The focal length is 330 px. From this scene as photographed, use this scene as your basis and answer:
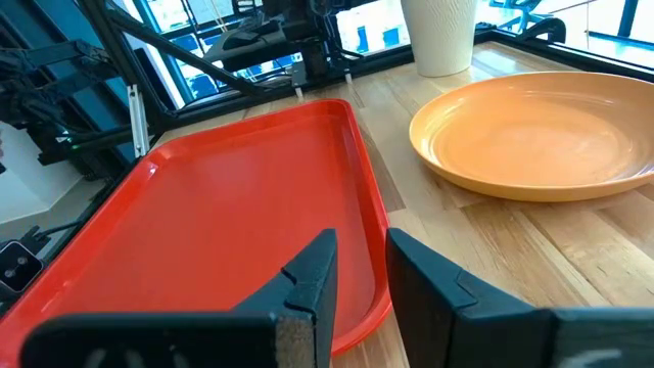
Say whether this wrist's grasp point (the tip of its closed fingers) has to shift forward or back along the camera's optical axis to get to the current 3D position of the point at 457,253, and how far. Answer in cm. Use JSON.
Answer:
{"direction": "forward", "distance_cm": 15.7}

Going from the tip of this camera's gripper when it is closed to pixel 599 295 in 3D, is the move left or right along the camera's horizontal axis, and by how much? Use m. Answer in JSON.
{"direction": "right", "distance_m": 0.162}

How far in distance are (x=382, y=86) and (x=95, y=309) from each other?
0.54 m

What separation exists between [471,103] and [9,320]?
0.54 meters

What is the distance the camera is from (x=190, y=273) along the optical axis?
1.057 ft

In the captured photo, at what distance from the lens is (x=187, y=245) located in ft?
1.19

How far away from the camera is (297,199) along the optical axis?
382 mm

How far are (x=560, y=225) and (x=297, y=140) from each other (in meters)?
0.36

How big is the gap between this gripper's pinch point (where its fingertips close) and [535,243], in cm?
20.8

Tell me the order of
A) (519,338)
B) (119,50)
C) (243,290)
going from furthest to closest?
(119,50), (243,290), (519,338)

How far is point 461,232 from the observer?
0.28 m

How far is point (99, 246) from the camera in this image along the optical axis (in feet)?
1.32

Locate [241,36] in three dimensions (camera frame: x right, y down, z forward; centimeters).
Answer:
(-27.9, -46.5, 103.1)

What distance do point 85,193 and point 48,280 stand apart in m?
3.04

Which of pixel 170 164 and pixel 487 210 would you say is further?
pixel 170 164

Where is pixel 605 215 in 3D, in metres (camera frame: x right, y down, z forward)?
(0.217, 0.024, 0.260)

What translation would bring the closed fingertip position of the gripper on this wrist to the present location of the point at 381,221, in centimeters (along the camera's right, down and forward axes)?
(3.4, 1.3, 18.1)

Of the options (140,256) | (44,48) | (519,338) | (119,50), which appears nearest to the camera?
(519,338)

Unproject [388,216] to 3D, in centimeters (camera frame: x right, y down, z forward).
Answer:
(5.6, 3.0, 32.3)

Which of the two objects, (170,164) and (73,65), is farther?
(73,65)

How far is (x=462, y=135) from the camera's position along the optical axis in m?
0.41

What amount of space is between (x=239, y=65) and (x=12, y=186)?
2.65 meters

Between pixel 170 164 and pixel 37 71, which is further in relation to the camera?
pixel 37 71

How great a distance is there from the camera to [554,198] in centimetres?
26.0

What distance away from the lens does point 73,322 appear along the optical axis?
0.112 ft

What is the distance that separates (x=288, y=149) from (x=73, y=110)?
62.3cm

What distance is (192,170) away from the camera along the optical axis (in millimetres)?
520
